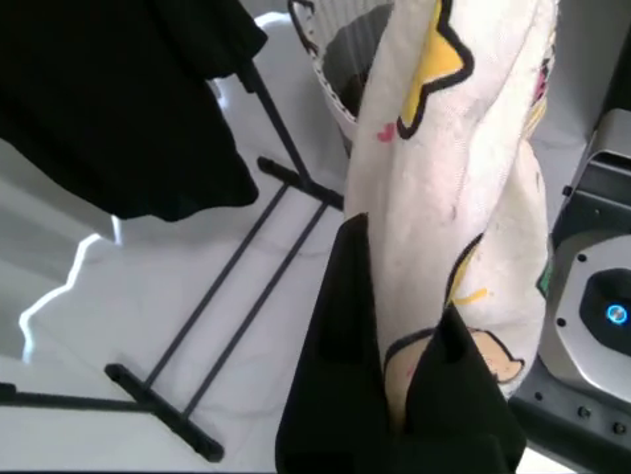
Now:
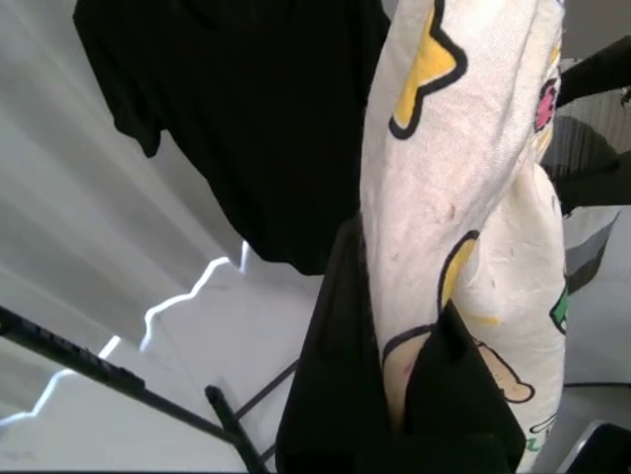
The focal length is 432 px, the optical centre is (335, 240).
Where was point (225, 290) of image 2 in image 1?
[98, 263]
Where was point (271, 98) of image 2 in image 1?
[44, 26]
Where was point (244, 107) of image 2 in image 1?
[14, 44]
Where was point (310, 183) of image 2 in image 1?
[134, 122]
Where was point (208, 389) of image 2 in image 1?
[108, 369]
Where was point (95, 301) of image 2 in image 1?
out of view
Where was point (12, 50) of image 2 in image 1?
out of view
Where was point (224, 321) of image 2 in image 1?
[107, 296]
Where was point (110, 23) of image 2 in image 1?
out of view
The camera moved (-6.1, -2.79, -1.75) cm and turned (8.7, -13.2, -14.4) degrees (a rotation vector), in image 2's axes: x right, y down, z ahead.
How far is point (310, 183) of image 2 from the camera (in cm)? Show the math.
Same point in image 1: (134, 122)
Lens distortion: small
Without the rotation = (134, 122) rotated by (-8.7, 13.2, 14.4) degrees = (272, 166)
Shift in x = 272 - 310 = -38 px
Pixels from centre = 272 - 335 = -63 px
Depth = (focal length * move right - pixels from centre * move ahead) / shift = (432 * (-6.1) - (-63) * (-1.75)) / (-38) = (-2635.2 - 110.25) / (-38) = -2745.45 / (-38) = 72.2 cm
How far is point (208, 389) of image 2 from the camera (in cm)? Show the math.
Same point in image 1: (108, 369)
Lens distortion: small
Without the rotation = (108, 369) rotated by (-8.7, 13.2, 14.4) degrees = (184, 380)
Shift in x = 184 - 208 = -24 px
Pixels from centre = 184 - 335 = -151 px
Depth = (focal length * move right - pixels from centre * move ahead) / shift = (432 * (-6.1) - (-151) * (-1.75)) / (-24) = (-2635.2 - 264.25) / (-24) = -2899.45 / (-24) = 120.8 cm
